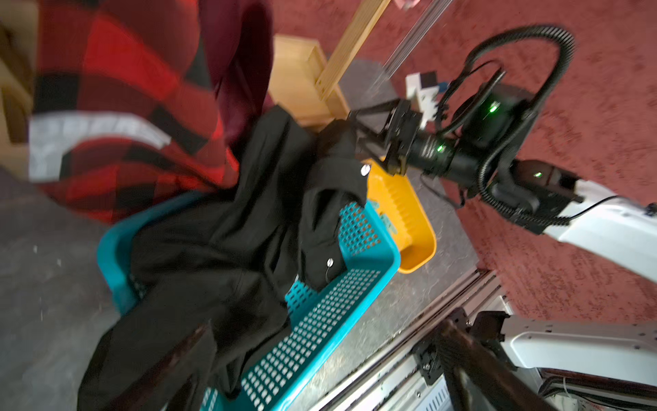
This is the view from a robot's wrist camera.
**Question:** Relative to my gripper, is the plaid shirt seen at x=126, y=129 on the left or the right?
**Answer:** left

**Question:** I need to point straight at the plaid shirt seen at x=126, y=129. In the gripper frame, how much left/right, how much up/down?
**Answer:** left: 6 inches and up: 2 inches

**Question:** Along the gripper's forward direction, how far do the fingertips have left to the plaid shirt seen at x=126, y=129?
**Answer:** 5 inches

